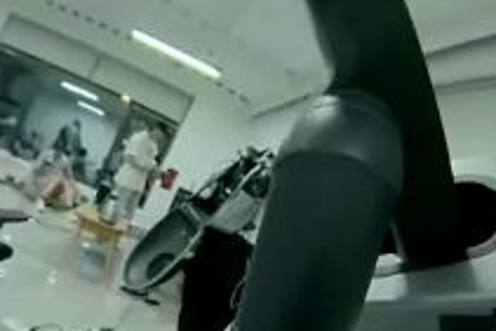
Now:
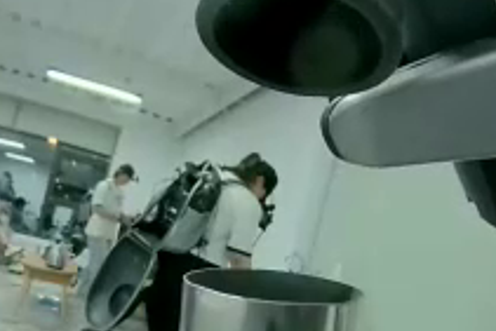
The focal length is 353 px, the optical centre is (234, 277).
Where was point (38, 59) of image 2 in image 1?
[126, 18]
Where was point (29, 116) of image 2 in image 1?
[107, 70]
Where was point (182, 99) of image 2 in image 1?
[260, 80]
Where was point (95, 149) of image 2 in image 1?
[165, 113]
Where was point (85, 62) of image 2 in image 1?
[171, 28]
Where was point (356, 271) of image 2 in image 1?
hidden
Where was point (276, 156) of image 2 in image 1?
hidden
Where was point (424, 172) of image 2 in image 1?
hidden
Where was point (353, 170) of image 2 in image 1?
hidden
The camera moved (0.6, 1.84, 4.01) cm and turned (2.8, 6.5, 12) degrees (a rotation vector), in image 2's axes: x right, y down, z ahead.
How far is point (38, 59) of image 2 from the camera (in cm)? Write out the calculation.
In image 1: (126, 18)
Lens distortion: too large to triangulate
Depth ≈ 382.0 cm
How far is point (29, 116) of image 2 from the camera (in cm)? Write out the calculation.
In image 1: (107, 70)
Lens distortion: too large to triangulate
Depth ≈ 412.6 cm
